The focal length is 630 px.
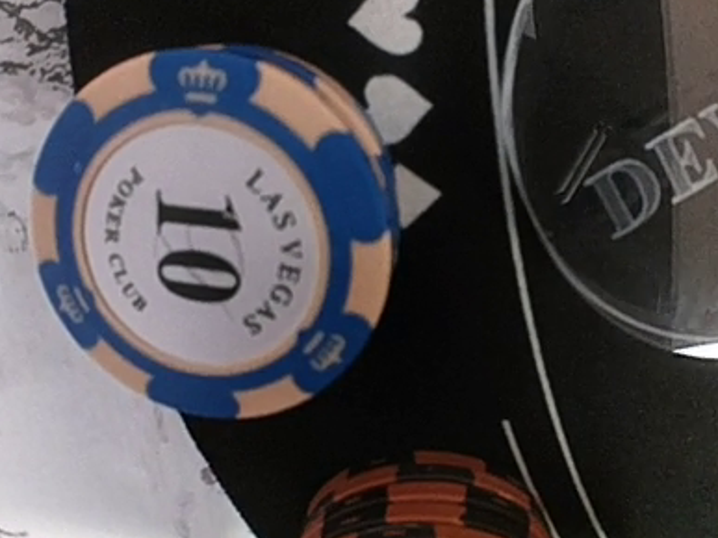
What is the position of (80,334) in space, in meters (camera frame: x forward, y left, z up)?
(0.067, 0.032, -0.007)

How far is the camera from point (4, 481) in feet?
0.348

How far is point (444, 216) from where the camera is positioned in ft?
0.245

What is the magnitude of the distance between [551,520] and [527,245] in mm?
47

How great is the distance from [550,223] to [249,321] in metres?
0.034

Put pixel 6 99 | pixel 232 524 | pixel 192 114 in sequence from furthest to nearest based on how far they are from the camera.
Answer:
pixel 232 524 → pixel 6 99 → pixel 192 114

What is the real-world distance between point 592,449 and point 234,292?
5.7cm

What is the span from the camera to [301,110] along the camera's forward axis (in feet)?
0.181

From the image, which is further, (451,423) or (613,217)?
(451,423)

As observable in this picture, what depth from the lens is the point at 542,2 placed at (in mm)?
61

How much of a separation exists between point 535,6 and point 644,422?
59 mm

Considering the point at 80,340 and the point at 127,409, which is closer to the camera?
the point at 80,340

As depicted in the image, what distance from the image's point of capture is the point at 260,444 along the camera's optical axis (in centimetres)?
9.0

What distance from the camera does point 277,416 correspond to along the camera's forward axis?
8.8 cm

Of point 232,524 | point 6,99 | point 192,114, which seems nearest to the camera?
point 192,114

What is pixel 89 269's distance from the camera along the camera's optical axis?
6.3 cm

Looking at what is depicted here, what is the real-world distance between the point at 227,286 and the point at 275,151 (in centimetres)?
1.5

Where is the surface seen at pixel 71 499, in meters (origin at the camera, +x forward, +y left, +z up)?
(0.105, 0.055, -0.043)

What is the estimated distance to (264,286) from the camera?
6.2 cm

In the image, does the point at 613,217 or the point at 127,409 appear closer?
the point at 613,217

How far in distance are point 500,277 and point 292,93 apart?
0.120 ft

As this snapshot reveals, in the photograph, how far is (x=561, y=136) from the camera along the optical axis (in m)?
0.064

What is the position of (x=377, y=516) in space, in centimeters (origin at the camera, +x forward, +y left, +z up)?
(7.7, -0.2, -3.2)
